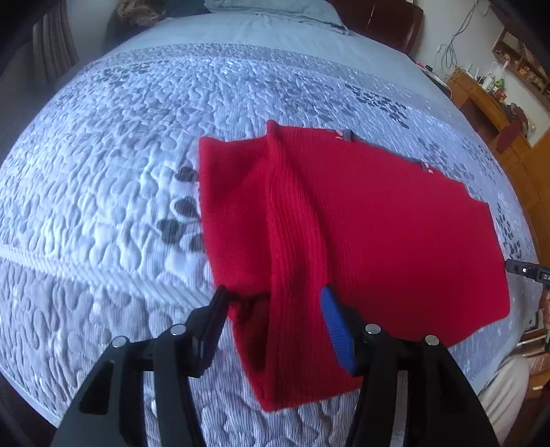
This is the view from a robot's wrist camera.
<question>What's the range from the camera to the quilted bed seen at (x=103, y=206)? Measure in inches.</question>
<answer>~5.5 inches.</answer>
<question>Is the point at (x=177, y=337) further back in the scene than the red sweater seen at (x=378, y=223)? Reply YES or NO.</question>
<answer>NO.</answer>
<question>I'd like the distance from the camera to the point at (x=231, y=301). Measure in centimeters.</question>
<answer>~12.4 centimeters.</answer>
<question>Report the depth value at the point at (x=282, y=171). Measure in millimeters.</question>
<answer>~179 millimeters.</answer>
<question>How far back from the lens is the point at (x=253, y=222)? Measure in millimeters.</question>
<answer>~152 millimeters.</answer>
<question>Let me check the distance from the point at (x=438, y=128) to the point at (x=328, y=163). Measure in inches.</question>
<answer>~19.6 inches.</answer>
